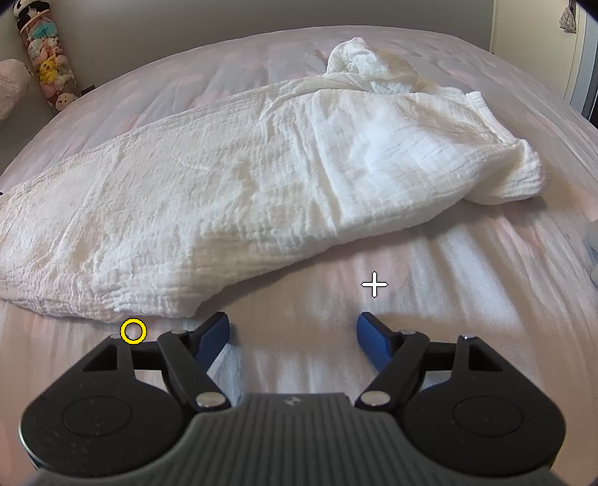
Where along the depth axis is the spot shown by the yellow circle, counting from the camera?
165 millimeters
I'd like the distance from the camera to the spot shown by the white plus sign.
168 millimeters
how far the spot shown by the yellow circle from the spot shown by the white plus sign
164 millimeters
